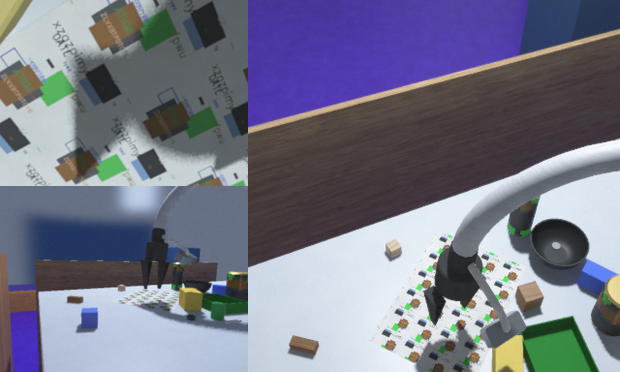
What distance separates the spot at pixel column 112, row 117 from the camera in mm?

161

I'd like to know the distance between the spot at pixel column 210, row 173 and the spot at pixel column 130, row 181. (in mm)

42

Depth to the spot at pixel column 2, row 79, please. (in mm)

149

